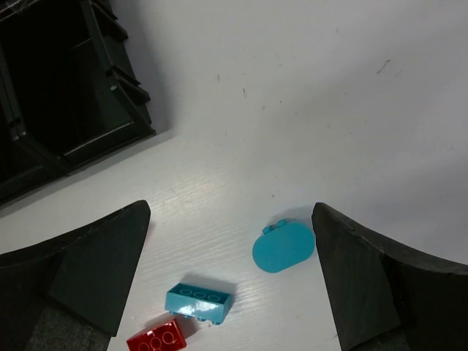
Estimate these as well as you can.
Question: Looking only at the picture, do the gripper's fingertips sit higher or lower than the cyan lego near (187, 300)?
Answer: Higher

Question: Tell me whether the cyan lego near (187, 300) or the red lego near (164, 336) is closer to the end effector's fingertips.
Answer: The cyan lego

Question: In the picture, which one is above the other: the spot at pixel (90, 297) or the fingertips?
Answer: The fingertips

